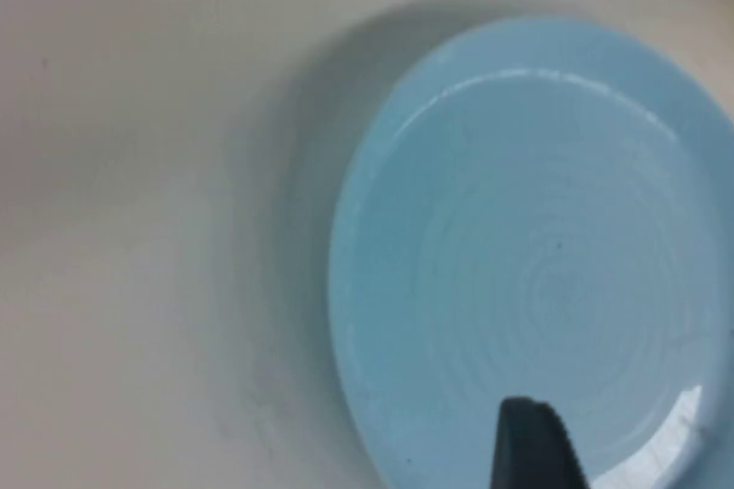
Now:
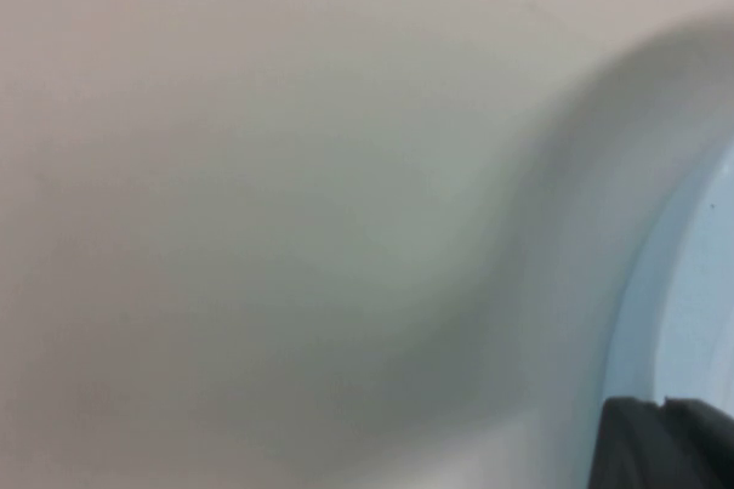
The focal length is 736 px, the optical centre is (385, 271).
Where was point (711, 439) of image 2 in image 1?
on the gripper
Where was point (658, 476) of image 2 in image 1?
on the gripper
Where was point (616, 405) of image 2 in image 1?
on the gripper
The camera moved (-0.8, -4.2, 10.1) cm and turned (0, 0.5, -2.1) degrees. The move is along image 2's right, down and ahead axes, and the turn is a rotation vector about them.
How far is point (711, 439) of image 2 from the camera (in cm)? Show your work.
In image 1: it moves with the camera, so can't triangulate
Estimated depth ~ 10.1 cm
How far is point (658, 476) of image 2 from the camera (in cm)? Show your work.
In image 1: it moves with the camera, so can't triangulate
Estimated depth ~ 8.9 cm
